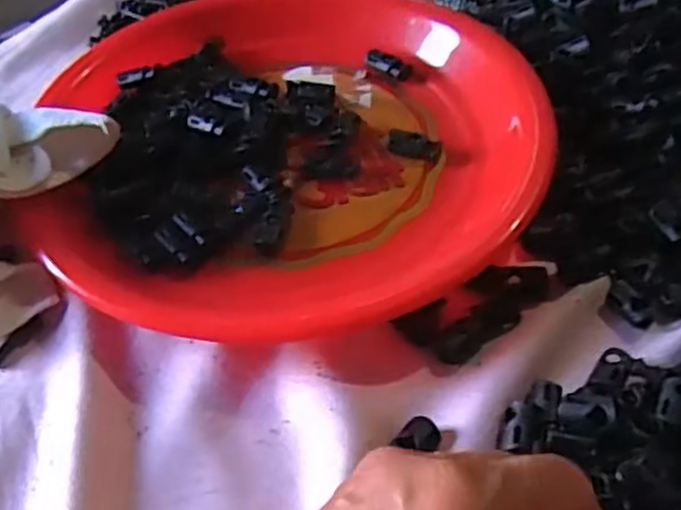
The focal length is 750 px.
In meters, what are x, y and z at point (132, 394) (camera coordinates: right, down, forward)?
(-0.085, 0.057, 0.299)

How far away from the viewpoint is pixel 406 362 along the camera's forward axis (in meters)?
0.312

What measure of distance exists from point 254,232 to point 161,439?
104 mm

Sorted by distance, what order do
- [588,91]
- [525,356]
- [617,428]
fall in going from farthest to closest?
[588,91]
[525,356]
[617,428]

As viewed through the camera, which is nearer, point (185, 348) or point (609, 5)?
point (185, 348)

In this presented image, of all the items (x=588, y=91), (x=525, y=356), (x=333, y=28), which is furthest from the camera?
(x=333, y=28)

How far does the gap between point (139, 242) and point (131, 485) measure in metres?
0.110

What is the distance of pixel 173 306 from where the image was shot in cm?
31.9

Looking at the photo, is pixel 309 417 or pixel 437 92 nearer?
pixel 309 417

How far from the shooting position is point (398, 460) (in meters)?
0.210

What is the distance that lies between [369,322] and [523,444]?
77mm

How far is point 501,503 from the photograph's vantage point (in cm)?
19.9

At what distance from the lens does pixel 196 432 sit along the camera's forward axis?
0.949ft

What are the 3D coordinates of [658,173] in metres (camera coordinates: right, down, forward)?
(0.149, -0.039, 0.367)

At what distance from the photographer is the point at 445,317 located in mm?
330

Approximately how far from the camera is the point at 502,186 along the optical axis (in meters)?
0.349

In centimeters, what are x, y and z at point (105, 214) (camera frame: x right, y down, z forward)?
(-11.0, -1.9, 34.2)

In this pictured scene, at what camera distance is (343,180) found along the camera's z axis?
1.210 ft

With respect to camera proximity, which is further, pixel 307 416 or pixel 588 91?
pixel 588 91

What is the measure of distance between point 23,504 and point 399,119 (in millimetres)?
258

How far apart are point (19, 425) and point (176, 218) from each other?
0.113 m

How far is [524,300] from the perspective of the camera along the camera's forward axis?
1.077 ft

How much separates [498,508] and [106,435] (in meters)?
0.154
